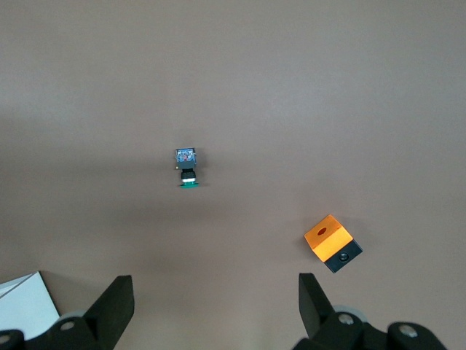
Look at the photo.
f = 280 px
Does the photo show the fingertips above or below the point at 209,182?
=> In the photo, the fingertips are below the point at 209,182.
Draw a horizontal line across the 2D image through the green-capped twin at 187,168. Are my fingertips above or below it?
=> The fingertips appear below the green-capped twin at 187,168 in the 2D image.
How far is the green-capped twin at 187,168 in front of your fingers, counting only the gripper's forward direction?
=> I'd say 40.1 cm.
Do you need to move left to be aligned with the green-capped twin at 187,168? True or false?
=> True
